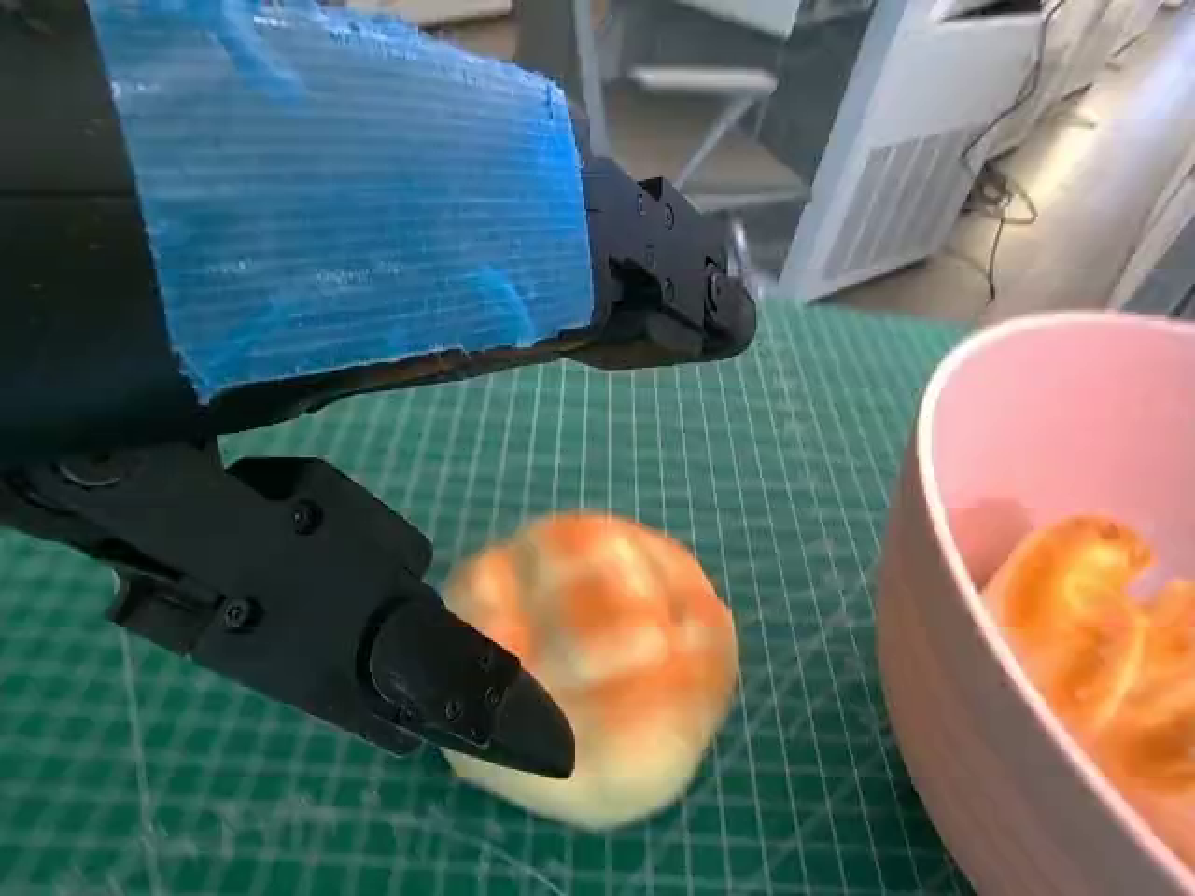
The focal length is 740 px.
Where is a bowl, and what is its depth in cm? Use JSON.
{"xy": [1059, 415], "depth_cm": 21.2}
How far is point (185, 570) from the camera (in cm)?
6.9
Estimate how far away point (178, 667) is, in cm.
19.1
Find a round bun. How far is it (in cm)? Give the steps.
Position in the image: (611, 615)
Edge pixels: (590, 514), (590, 829)
Span in the image = 829 - 514 = 315 px
Real span: about 7.4 cm
Depth = focal length * real span / span in the image = 740 * 7.4 / 315 = 17.4 cm
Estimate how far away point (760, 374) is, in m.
0.331
